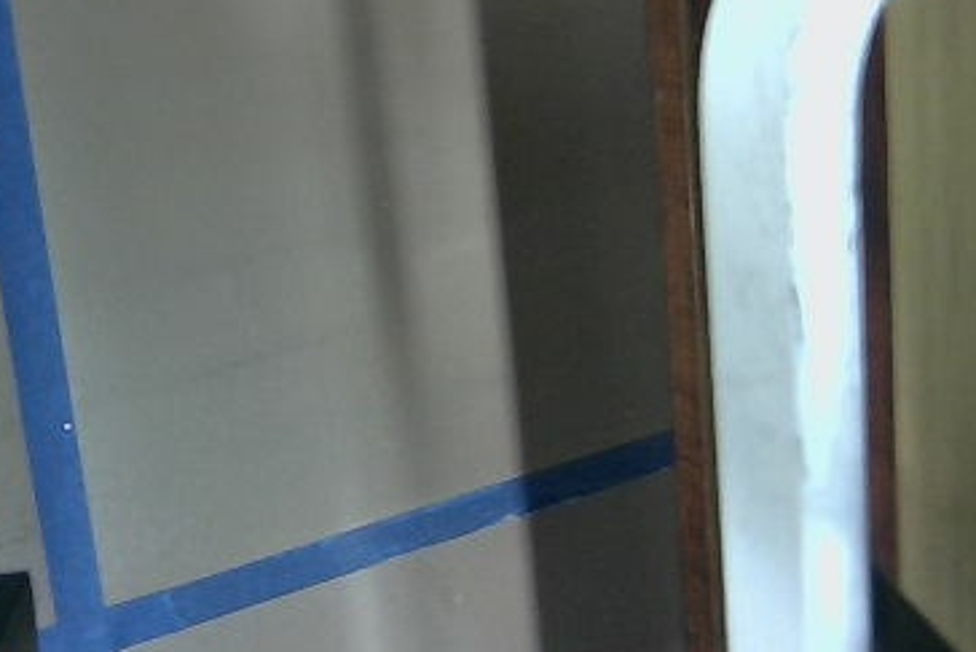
My fingers reach the handle @ (786, 301) once I move 1.3in right, 1.8in up and 1.4in back.
